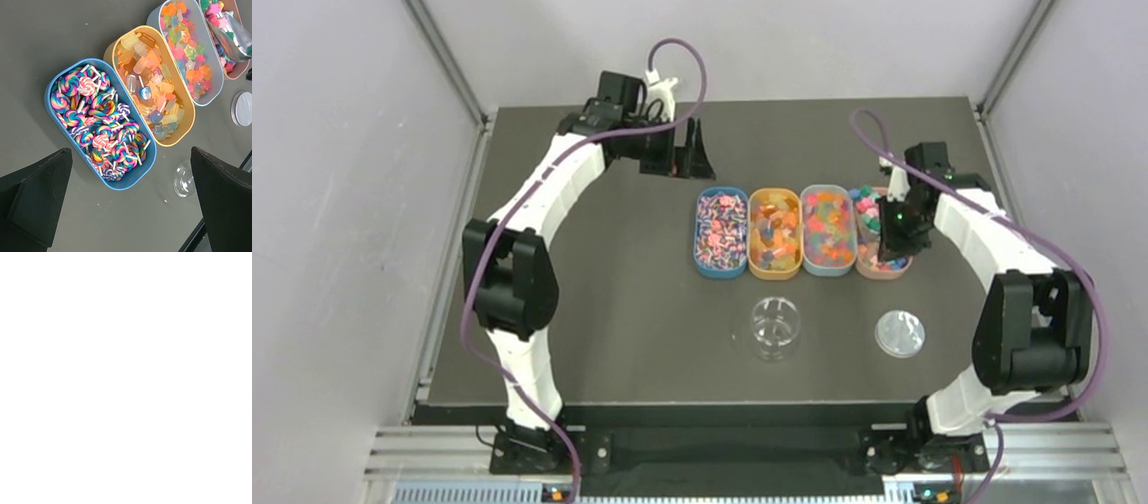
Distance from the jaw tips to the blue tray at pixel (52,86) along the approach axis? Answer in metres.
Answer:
0.128
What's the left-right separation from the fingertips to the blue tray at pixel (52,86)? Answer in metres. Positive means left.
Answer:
0.103
